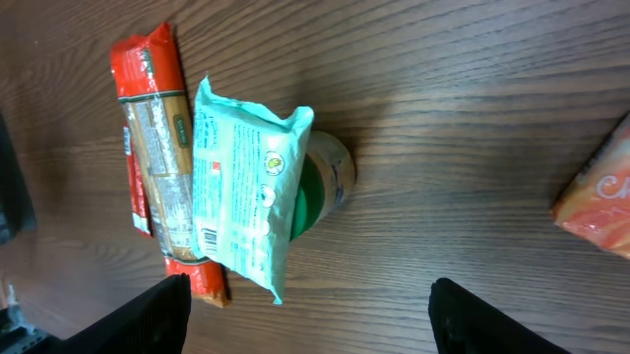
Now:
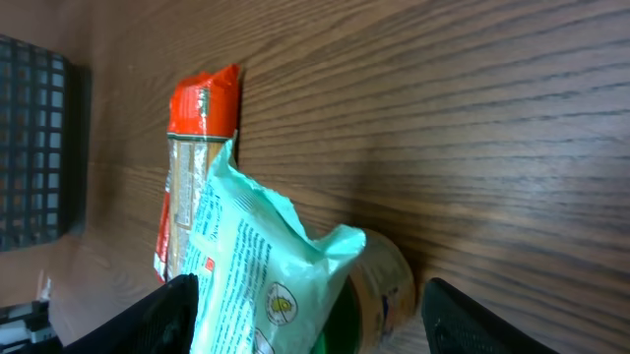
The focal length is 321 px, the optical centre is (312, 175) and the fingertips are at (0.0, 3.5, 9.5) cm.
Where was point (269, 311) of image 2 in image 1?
[267, 170]
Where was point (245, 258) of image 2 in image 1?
[243, 148]
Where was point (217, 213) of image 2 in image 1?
[213, 129]
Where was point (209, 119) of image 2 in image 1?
[156, 77]
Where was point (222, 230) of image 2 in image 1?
[221, 137]
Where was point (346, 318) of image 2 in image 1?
[312, 177]
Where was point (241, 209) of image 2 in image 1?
[232, 118]
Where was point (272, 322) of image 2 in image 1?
[271, 175]
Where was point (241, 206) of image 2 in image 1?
[231, 116]
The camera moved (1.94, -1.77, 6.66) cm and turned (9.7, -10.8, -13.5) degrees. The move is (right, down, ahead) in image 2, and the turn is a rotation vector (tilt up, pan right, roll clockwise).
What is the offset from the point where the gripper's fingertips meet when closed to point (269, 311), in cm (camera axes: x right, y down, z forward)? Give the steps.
Match in image 1: (267, 170)
Lens distortion: small
With the camera's turn undone = (267, 170) rotated by (-9.7, 10.8, 13.5) degrees = (323, 221)
Disparity in y = 221 − 311 = -90 px
Pixels from centre = 221 − 175 = 46 px
Depth = (focal length × move down − pixels from centre × move ahead) ÷ disparity = (321 × (-1.77) − 46 × 6.66) ÷ (-90) = (-568.17 − 306.36) ÷ (-90) = -874.53 ÷ (-90) = 9.7 cm
Right of the camera = (x − centre x) × depth ÷ focal length = (269 − 312) × 9.7 ÷ 321 = -1.3 cm
Down from the camera = (y − centre y) × depth ÷ focal length = (311 − 175) × 9.7 ÷ 321 = 4.1 cm
Offset = (right, down, depth) − fingertips = (-1.3, 4.1, 9.7) − (0.0, 3.5, 9.5) = (-1.3, 0.6, 0.2) cm
Is that point where the fingertips would close? yes
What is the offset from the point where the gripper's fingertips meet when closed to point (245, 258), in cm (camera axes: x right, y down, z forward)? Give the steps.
Match in image 1: (243, 148)
Lens distortion: small
With the camera's turn undone = (243, 148) rotated by (-9.7, 10.8, 13.5) degrees = (306, 194)
Disparity in y = 194 − 258 = -64 px
Pixels from centre = 194 − 175 = 19 px
Depth = (focal length × move down − pixels from centre × move ahead) ÷ disparity = (321 × (-1.77) − 19 × 6.66) ÷ (-64) = (-568.17 − 126.54) ÷ (-64) = -694.71 ÷ (-64) = 10.9 cm
Right of the camera = (x − centre x) × depth ÷ focal length = (245 − 312) × 10.9 ÷ 321 = -2.3 cm
Down from the camera = (y − centre y) × depth ÷ focal length = (258 − 175) × 10.9 ÷ 321 = 2.8 cm
Offset = (right, down, depth) − fingertips = (-2.3, 2.8, 10.9) − (0.0, 3.5, 9.5) = (-2.3, -0.7, 1.4) cm
Is that point where the fingertips would close? no
